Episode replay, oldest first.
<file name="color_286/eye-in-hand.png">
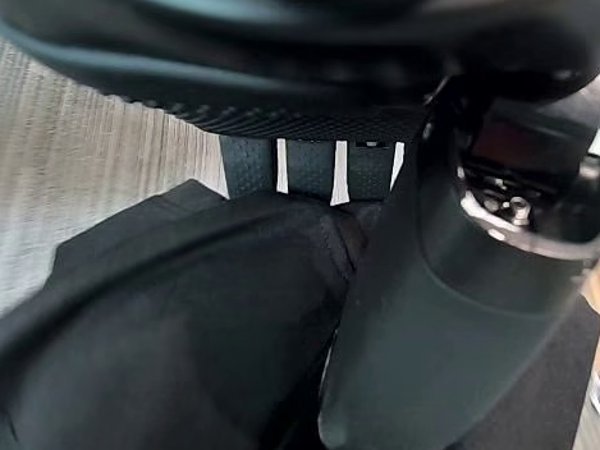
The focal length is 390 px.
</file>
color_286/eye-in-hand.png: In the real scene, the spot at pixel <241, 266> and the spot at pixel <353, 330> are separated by 5.5 cm, point to point.
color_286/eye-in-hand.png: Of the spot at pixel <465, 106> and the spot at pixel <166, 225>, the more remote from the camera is the spot at pixel <166, 225>.
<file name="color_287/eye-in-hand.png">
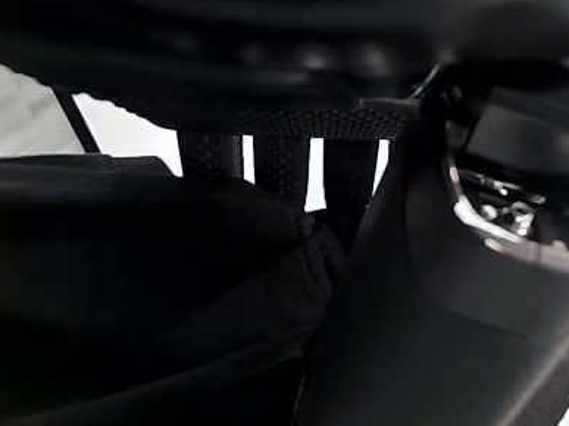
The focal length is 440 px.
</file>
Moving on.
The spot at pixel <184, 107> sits 8.1 cm from the camera.
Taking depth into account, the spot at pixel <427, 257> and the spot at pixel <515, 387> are 2.6 cm apart.
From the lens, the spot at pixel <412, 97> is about 7.3 cm away.
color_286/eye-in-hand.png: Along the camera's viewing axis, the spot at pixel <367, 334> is 7.6 cm out.
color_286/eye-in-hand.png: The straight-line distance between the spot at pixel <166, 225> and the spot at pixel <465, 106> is 10.5 cm.
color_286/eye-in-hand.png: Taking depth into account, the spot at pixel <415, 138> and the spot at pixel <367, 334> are 3.9 cm apart.
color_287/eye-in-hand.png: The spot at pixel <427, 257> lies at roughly 5.9 cm from the camera.
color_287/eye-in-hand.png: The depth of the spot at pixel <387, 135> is 9.2 cm.
